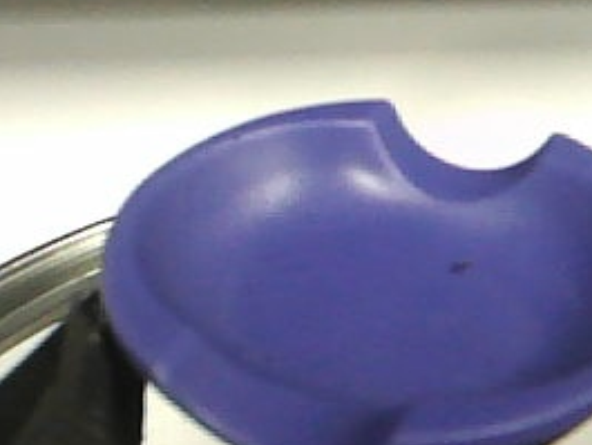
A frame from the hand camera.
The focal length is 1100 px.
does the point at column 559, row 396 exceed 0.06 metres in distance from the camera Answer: Yes
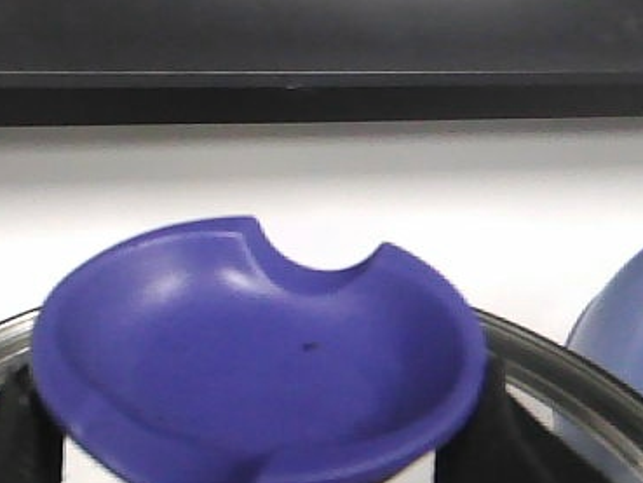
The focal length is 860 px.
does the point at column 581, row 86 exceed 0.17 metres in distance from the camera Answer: Yes
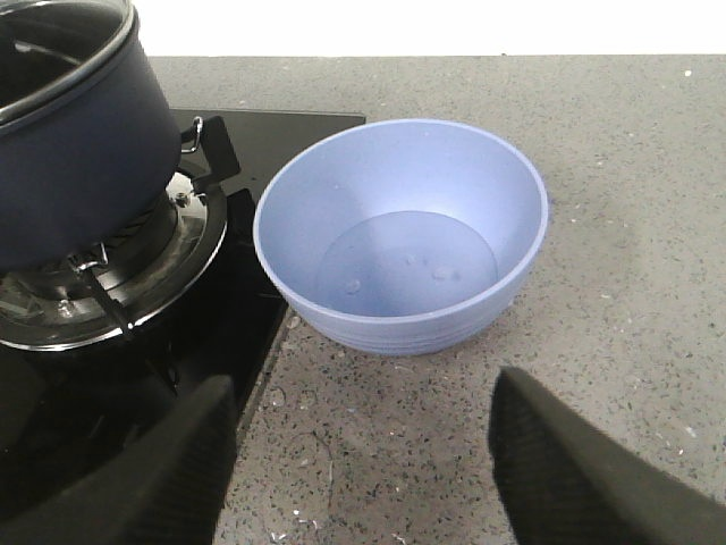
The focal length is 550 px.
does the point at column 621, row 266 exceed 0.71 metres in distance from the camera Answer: No
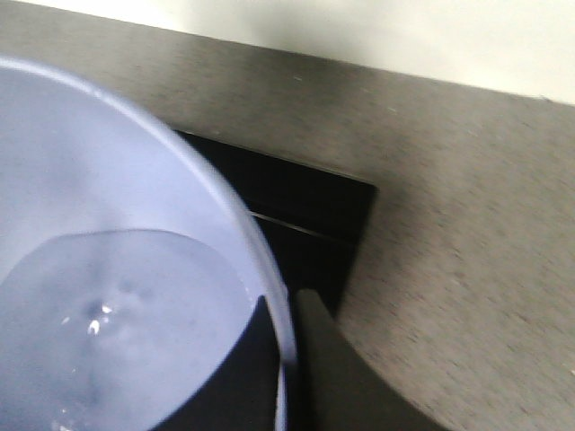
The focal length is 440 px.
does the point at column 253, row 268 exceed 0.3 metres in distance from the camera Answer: No
